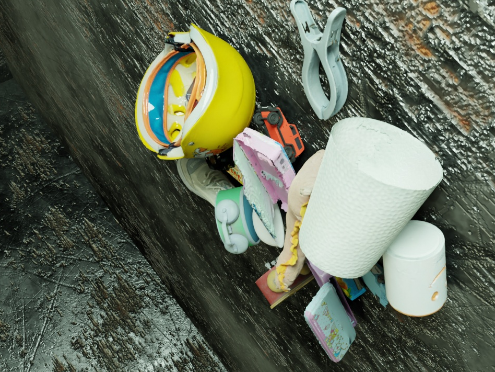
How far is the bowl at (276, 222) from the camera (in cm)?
93.5
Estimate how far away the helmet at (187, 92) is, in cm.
80.0
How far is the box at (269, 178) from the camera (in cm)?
79.6
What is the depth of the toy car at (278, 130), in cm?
77.1
